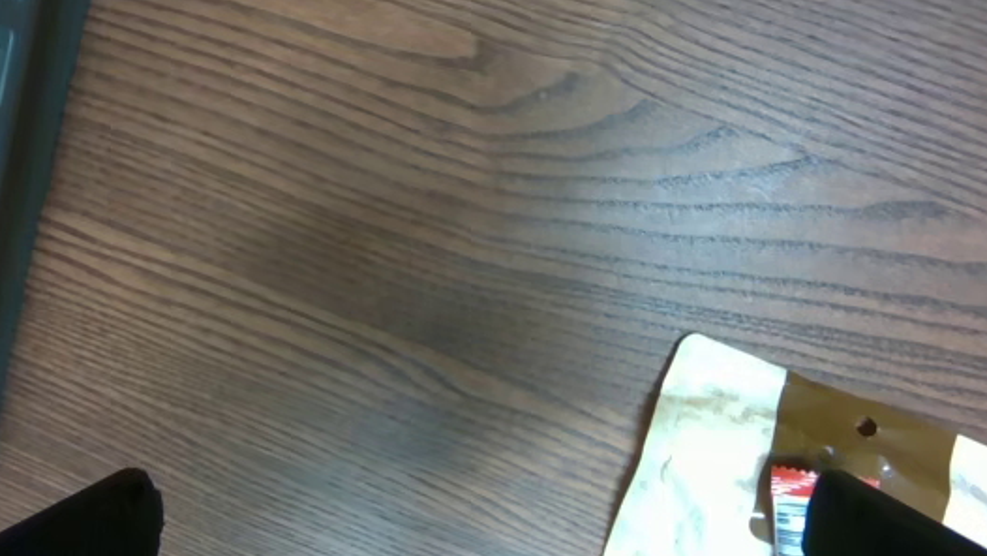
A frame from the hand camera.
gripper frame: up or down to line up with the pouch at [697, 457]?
down
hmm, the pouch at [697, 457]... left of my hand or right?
right
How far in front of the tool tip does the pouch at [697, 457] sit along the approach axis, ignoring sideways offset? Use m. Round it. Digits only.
0.12
